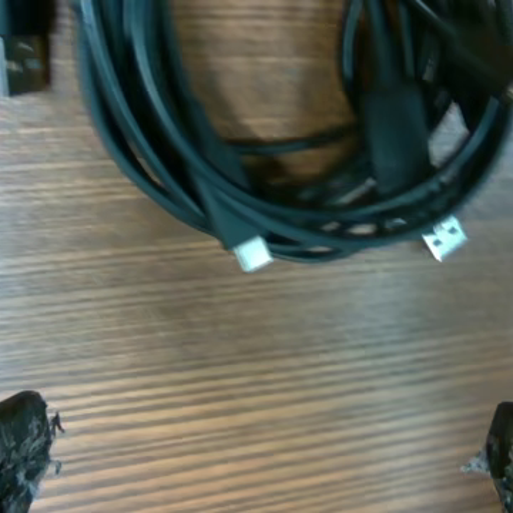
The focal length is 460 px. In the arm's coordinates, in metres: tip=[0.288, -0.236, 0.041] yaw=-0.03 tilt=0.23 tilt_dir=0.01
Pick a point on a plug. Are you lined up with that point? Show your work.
Plug: pixel (12, 22)
Going straight down, the gripper lands at: (231, 293)
Error right in the picture ≈ -0.043 m
Error up in the picture ≈ 0.074 m
Picture right, in the arm's axes = (cos(yaw), sin(yaw)) = (cos(-0.03), sin(-0.03)) = (1.000, -0.030)
Picture up, in the arm's axes = (-sin(yaw), cos(yaw)) = (0.030, 1.000)
Move = error right * picture right + error up * picture up = -0.043 * (1.000, -0.030) + 0.074 * (0.030, 1.000) = (-0.041, 0.075) m
Target = tip + move = (0.288, -0.236) + (-0.041, 0.075) = (0.247, -0.161) m
Distance to move = sqrt((-0.041)^2 + 0.075^2) = 0.085 m
Lined up (within 0.02 m)? 0.085 >= 0.02, so no
